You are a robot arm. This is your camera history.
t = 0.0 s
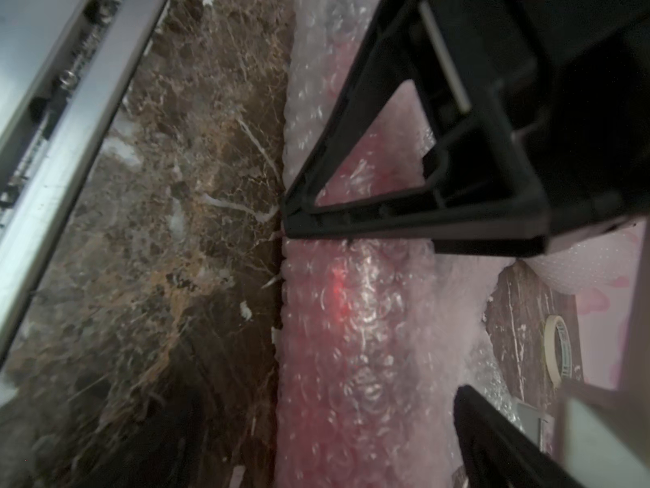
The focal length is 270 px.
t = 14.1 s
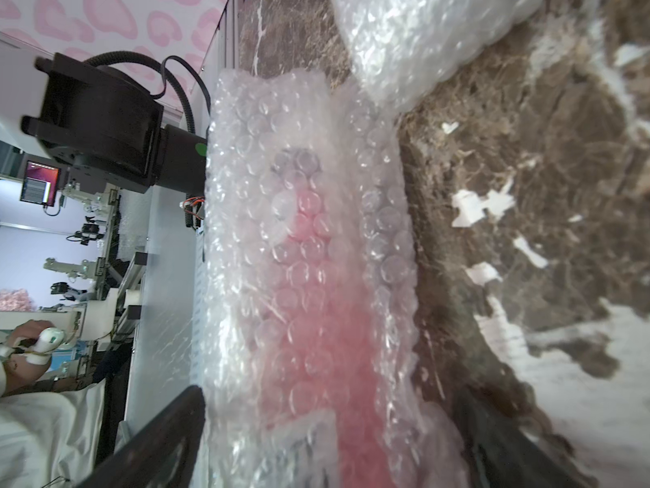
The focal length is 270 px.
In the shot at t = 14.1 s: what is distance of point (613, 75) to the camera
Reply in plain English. The estimated depth of point (613, 75) from the camera is 3.1 inches.
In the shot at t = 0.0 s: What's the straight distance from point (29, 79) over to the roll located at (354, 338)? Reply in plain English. Point (29, 79) and the roll located at (354, 338) sit about 5.3 inches from each other.
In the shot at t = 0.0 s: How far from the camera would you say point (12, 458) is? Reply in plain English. The range from the camera to point (12, 458) is 3.1 inches.
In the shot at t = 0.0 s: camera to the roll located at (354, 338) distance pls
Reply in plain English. The distance from the camera to the roll located at (354, 338) comes out to 3.8 inches.
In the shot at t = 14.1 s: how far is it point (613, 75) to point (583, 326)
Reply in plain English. Taking depth into account, point (613, 75) and point (583, 326) are 2.7 inches apart.
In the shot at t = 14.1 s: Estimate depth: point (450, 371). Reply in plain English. In camera coordinates, point (450, 371) has a depth of 4.0 inches.
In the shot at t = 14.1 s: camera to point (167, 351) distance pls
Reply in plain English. The camera sees point (167, 351) at a depth of 15.7 inches.
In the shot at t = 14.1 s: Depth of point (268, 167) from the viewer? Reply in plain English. From the lens, point (268, 167) is about 4.5 inches away.
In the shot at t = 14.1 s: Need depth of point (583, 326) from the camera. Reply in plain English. The distance between the lens and point (583, 326) is 3.0 inches.
